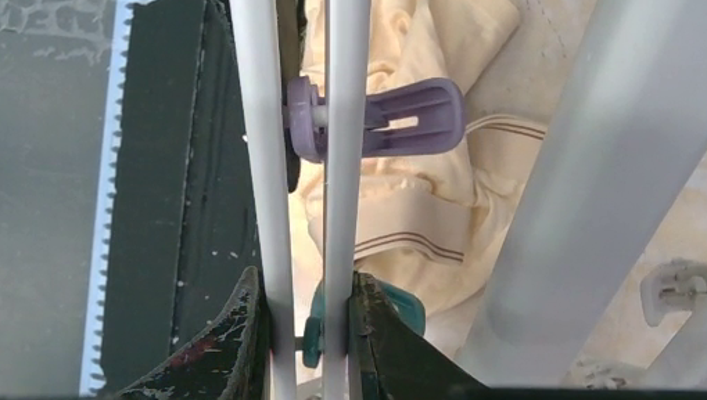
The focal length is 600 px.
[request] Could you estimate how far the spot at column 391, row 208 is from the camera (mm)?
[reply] 323 millimeters
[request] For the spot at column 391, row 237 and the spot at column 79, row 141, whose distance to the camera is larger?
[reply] the spot at column 79, row 141
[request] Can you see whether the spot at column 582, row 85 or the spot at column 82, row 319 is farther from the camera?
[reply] the spot at column 82, row 319
